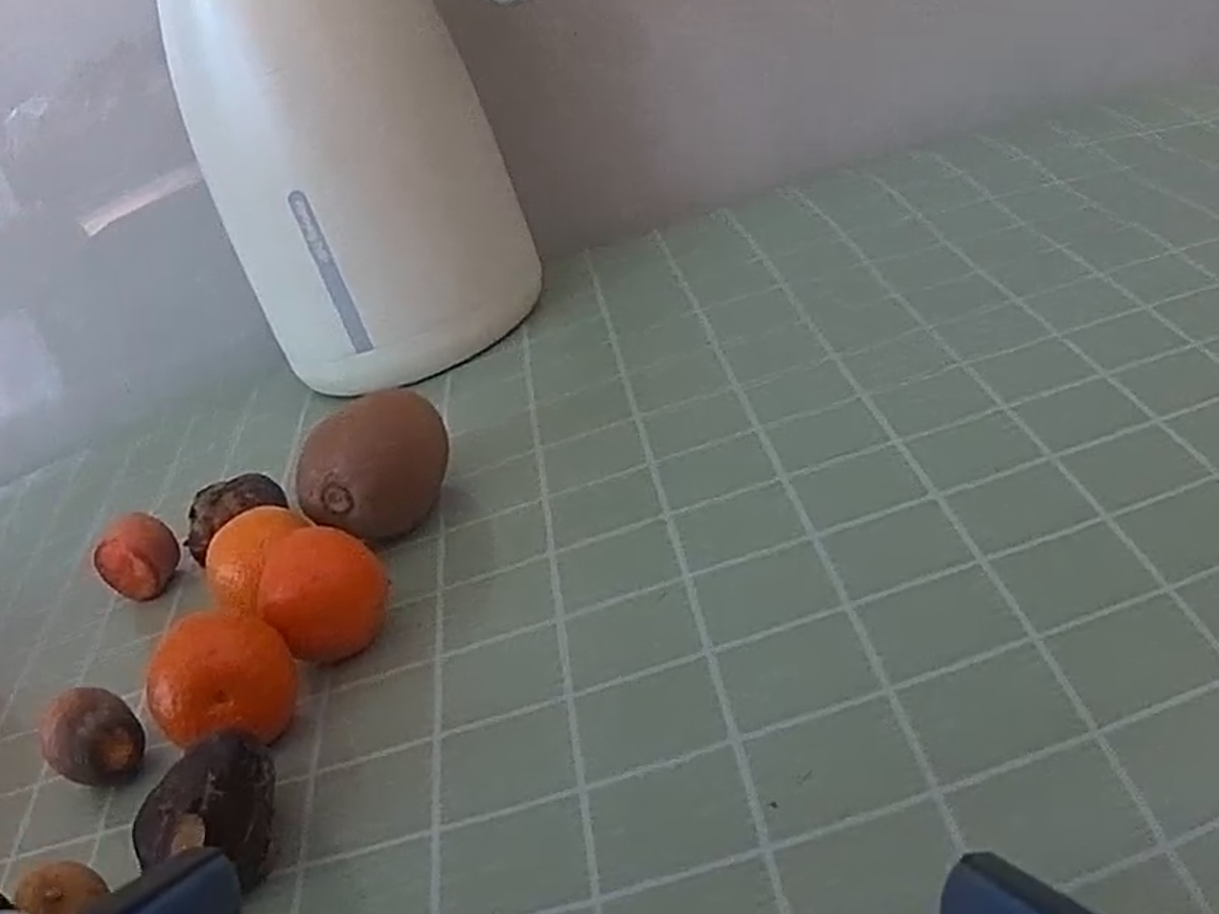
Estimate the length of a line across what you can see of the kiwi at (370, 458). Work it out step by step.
Physical size ≈ 4.6 cm
Opposite edges: (308, 435), (441, 486)
Apparent size = √((441 − 308)² + (486 − 435)²) = 142 px
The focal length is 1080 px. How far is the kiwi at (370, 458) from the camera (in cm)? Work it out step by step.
Distance from the camera = focal length × physical size / apparent size = 1080 × 4.6 / 142 = 35.0 cm
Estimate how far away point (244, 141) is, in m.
0.386
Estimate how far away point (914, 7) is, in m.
0.467
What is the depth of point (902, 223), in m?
0.422
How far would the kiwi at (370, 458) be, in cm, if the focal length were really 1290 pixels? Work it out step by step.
Distance from the camera = focal length × physical size / apparent size = 1290 × 4.6 / 142 = 41.8 cm
